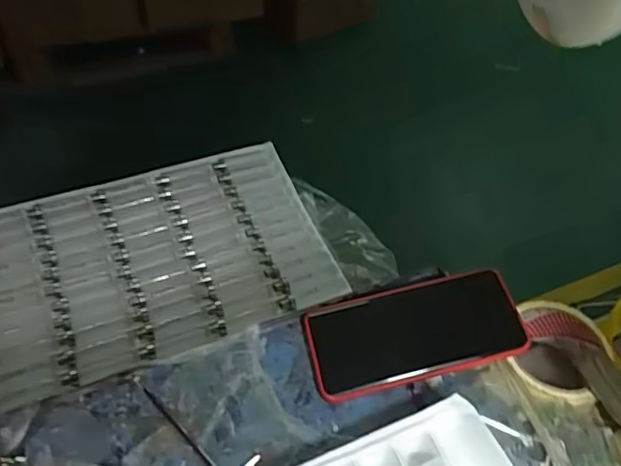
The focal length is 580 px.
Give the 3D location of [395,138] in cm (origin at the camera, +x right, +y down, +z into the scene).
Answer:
(18.2, -20.1, 121.6)

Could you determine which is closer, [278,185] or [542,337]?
[542,337]

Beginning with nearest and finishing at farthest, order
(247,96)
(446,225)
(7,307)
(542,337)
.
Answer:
(542,337) < (7,307) < (247,96) < (446,225)

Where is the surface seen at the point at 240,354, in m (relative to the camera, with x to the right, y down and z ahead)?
(-0.052, 0.092, 0.442)

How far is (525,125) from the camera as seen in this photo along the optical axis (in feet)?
3.85

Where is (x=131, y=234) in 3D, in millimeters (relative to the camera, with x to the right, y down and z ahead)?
(-253, 2, 841)

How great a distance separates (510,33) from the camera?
1000mm

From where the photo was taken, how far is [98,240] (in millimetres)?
834

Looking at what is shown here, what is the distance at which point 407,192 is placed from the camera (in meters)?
1.30

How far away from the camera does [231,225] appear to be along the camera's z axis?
85.7 centimetres

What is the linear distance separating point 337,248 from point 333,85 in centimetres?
42.2

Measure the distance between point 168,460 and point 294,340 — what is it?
123 millimetres

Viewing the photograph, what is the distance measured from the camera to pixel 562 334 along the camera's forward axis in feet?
1.64

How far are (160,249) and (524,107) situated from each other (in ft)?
2.52

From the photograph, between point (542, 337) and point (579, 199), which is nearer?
point (542, 337)

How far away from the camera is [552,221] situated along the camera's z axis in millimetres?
1294

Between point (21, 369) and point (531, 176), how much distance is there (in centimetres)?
103.7

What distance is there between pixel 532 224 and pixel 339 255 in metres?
0.64

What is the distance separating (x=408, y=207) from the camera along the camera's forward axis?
1.32 meters

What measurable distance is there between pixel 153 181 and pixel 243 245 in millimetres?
182

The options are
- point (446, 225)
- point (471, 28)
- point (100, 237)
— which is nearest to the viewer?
point (100, 237)

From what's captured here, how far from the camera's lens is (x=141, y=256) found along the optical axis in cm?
81.9

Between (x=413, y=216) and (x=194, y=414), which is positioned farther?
(x=413, y=216)
